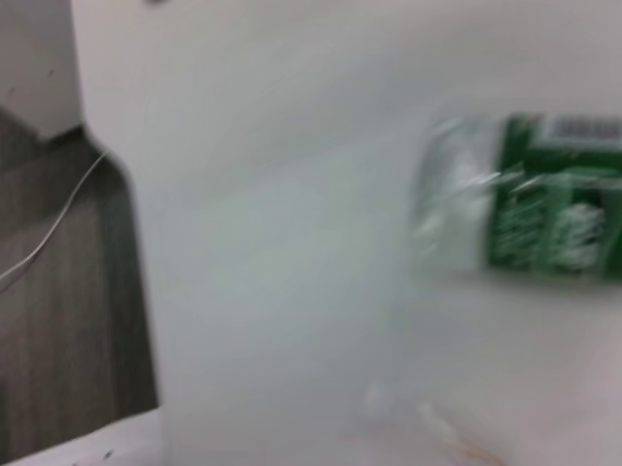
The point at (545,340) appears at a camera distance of 24.2 centimetres.
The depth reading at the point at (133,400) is 95.5 centimetres.
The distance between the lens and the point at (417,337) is 25.8 centimetres.
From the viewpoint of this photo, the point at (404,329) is 26.1 centimetres away.
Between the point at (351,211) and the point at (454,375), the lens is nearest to the point at (454,375).
